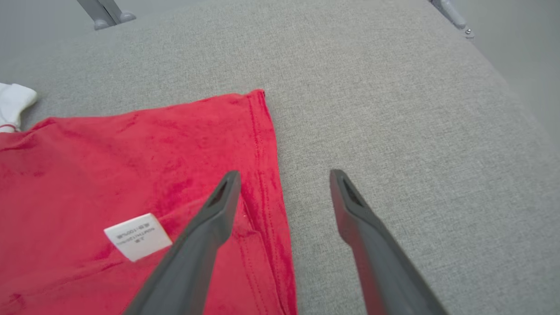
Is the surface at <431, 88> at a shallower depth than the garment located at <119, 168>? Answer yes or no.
No
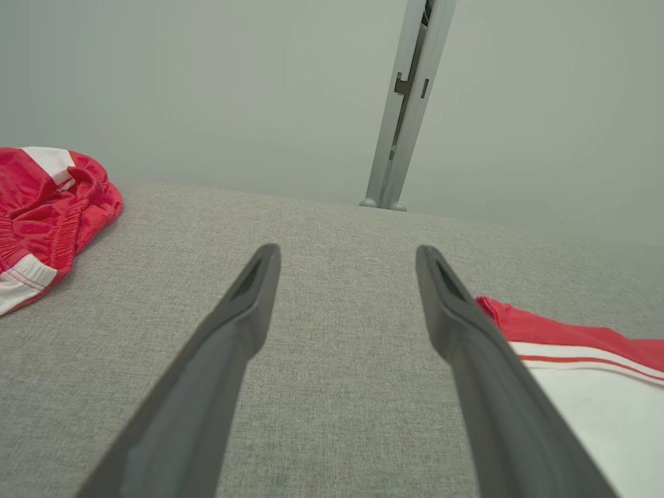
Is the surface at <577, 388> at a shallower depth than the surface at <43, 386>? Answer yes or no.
No
